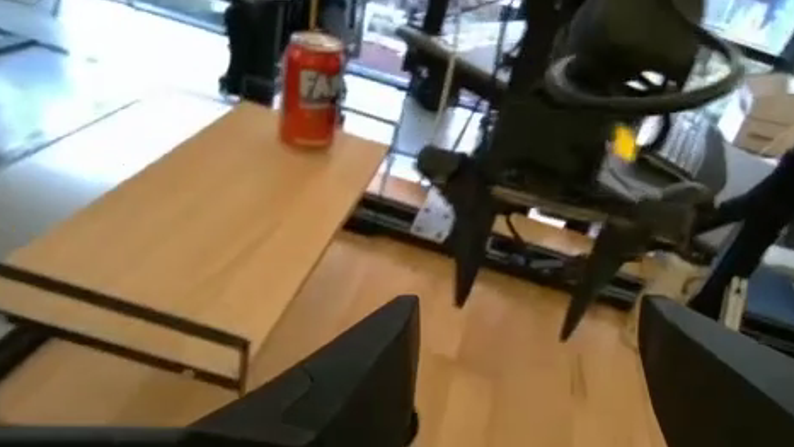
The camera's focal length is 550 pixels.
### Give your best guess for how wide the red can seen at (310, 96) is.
5.9 cm

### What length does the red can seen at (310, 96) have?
12.2 cm

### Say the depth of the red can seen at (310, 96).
59.5 cm

